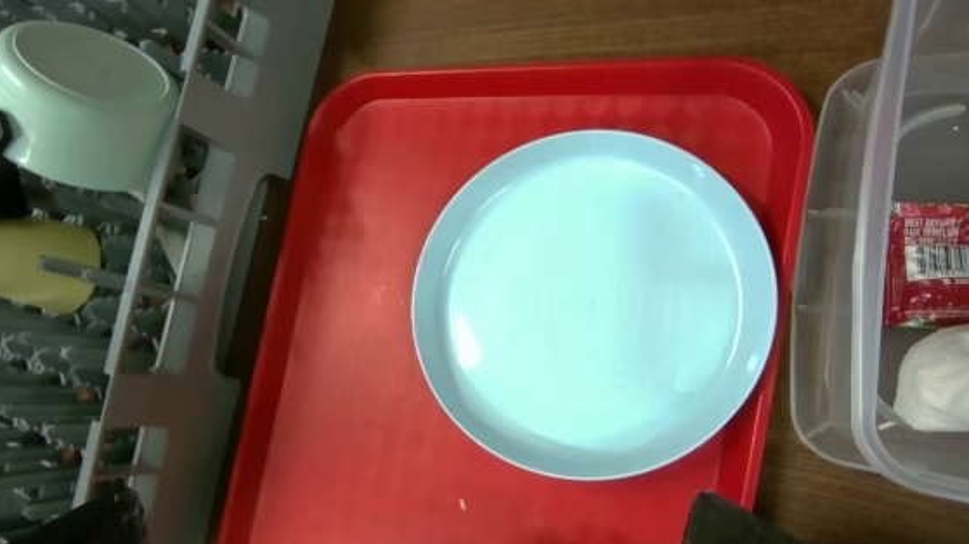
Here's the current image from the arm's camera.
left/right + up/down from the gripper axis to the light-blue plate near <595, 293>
Right: 3.8 inches, then down: 1.9 inches.
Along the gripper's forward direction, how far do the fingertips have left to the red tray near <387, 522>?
7.3 inches.
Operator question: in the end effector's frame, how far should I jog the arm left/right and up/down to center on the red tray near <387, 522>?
Left: 0.7 inches, then down: 7.5 inches.
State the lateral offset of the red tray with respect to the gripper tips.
Left: 0.7 inches.
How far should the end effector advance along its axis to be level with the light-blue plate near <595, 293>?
8.3 inches.
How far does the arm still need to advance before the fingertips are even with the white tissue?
4.4 inches.
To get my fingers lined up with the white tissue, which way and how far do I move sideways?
Right: 7.9 inches.
